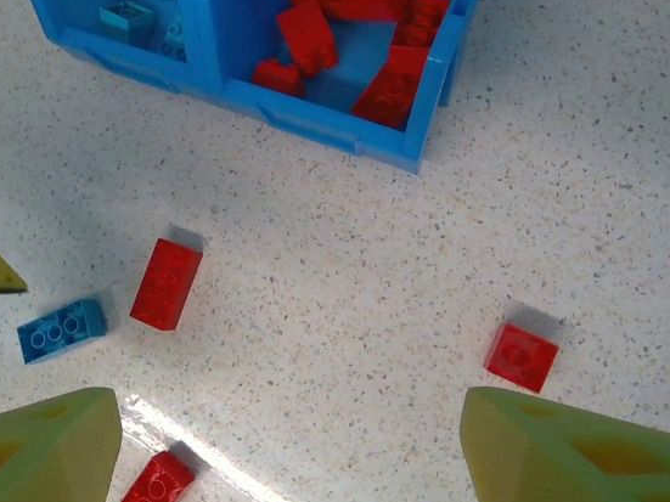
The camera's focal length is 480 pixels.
If this photo were flipped upside down, would the long red lego at pixel (174, 264) appear below the small square red lego at pixel (522, 356)?
[a] no [b] yes
Answer:
b
Suppose the small square red lego at pixel (522, 356) stays put and the long red lego at pixel (174, 264) is blown toward it. Would the long red lego at pixel (174, 264) drift to the right in the photo?
[a] no [b] yes
Answer:
b
If this camera image were flipped horizontally once, which side of the long red lego at pixel (174, 264) would the small square red lego at pixel (522, 356) be on: left or right?
[a] right [b] left
Answer:
b
Tearing strips off a print of this image starting at its top, which of the small square red lego at pixel (522, 356) or the long red lego at pixel (174, 264) is torn away first?
[a] the long red lego [b] the small square red lego
Answer:
a
